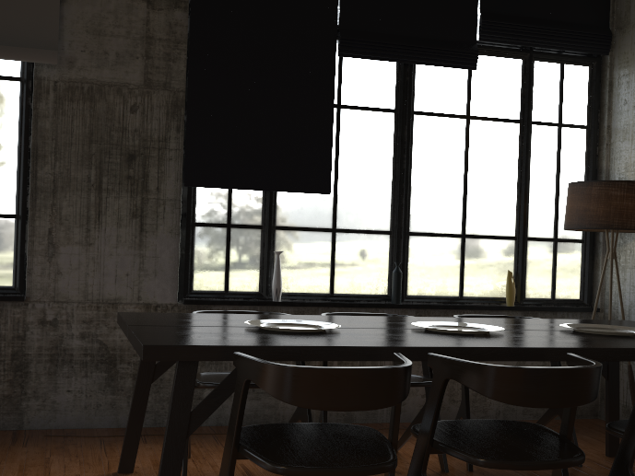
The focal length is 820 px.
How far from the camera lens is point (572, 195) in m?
6.72

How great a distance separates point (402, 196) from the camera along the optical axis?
6994 mm

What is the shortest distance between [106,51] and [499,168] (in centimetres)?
349

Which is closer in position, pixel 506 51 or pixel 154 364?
pixel 154 364

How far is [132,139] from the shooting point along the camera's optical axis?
245 inches

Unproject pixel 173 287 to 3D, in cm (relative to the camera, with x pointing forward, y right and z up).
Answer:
(633, -112, -39)

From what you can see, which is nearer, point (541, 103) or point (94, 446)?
point (94, 446)

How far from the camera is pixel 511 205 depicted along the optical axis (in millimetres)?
7337

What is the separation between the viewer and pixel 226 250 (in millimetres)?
6548

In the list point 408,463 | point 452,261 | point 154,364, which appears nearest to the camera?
point 154,364

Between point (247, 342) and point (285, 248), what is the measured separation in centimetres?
298

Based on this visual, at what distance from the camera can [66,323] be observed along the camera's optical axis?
6.08m

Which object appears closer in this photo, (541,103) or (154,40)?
(154,40)

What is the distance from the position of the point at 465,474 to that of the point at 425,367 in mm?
741

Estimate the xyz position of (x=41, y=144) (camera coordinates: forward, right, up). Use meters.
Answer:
(6.02, -2.06, 0.70)

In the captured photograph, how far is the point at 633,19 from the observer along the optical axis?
7.29 m

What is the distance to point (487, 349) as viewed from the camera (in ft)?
13.1

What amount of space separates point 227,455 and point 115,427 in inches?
117

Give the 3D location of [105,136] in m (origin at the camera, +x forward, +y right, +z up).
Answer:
(6.17, -1.62, 0.77)

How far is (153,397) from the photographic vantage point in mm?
6280

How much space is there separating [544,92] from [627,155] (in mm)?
900

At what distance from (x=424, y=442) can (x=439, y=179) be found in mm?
3726

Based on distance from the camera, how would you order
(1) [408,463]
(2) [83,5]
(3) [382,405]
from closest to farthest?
(3) [382,405], (1) [408,463], (2) [83,5]
